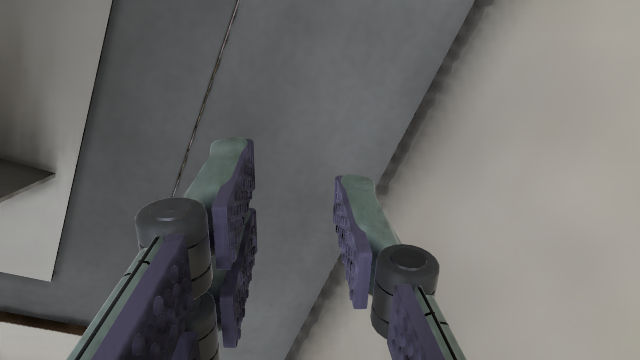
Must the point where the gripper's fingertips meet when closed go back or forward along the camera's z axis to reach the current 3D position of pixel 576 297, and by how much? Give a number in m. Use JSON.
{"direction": "forward", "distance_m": 0.023}

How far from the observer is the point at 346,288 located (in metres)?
0.33

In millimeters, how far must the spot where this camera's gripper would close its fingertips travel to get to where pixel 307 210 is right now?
171

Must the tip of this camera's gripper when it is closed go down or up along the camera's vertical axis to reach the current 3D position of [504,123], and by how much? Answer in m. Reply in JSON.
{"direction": "up", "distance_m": 0.044}

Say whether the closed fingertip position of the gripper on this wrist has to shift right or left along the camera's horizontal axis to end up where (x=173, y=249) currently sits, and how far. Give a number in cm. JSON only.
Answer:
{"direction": "left", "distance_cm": 2.0}

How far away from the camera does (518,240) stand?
0.19 metres

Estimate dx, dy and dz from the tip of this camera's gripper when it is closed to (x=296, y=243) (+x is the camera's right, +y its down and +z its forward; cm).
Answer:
(-1.0, 3.4, 18.2)

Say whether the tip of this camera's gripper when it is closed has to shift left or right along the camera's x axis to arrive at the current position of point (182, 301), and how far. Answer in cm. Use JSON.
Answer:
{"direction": "left", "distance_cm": 1.9}

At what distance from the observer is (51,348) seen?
309 millimetres

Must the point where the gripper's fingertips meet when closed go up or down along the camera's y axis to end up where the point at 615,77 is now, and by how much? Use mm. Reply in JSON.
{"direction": "up", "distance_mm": 55}

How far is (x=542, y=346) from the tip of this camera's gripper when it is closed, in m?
0.11

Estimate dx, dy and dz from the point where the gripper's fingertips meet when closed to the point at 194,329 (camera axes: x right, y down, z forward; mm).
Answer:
(-21, 21, -35)

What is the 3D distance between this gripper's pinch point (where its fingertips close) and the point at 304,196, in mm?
166

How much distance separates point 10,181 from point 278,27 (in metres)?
0.18

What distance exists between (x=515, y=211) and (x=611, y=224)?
0.151 feet

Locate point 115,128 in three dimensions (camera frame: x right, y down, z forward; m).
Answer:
(-0.126, -0.032, 0.256)

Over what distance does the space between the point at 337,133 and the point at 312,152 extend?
0.070 ft

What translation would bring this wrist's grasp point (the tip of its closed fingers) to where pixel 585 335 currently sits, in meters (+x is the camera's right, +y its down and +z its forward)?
(0.102, 0.041, 0.016)

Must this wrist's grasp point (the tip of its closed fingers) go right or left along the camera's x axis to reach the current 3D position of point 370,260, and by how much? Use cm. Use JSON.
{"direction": "right", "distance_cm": 2.0}

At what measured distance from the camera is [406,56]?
265 millimetres
